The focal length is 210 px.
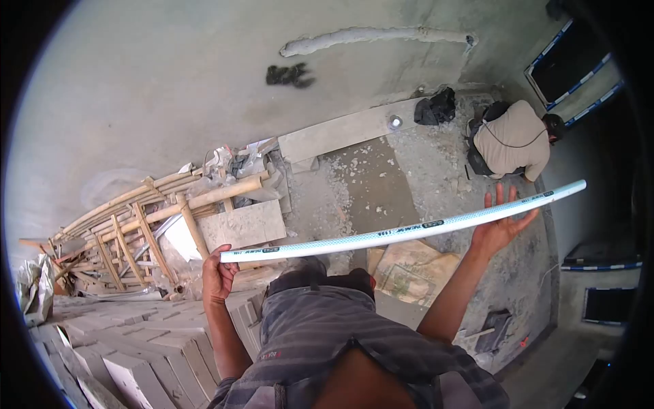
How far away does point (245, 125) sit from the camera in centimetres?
112.6

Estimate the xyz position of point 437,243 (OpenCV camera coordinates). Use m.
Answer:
(0.729, 0.236, 1.243)

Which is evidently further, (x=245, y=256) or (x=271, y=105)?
(x=271, y=105)

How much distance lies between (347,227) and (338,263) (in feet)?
0.826

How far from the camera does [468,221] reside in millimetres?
308

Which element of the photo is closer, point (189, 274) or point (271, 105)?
point (271, 105)

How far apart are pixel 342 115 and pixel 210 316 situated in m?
1.406

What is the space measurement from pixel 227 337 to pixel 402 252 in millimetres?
1171

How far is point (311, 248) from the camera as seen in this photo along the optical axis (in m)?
0.379

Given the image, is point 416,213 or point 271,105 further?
point 416,213

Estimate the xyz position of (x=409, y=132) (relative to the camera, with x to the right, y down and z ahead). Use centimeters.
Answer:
(58.6, -54.1, 136.1)

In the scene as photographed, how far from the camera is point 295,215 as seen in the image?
1.461 metres

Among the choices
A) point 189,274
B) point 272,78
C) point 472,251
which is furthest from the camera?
point 189,274

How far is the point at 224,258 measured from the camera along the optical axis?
0.435 metres

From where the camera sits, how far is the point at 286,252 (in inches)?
15.23

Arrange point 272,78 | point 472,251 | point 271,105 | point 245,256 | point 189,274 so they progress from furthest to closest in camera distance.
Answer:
point 189,274
point 271,105
point 272,78
point 245,256
point 472,251

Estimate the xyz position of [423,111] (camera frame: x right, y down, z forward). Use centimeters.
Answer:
(67.0, -67.7, 124.3)

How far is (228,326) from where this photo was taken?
38.4 cm

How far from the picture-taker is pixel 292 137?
1.363 m

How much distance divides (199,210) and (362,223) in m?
1.079

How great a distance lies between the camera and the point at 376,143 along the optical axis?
138.6 centimetres

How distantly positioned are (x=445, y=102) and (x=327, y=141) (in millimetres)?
903

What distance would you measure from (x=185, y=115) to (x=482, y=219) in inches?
50.52
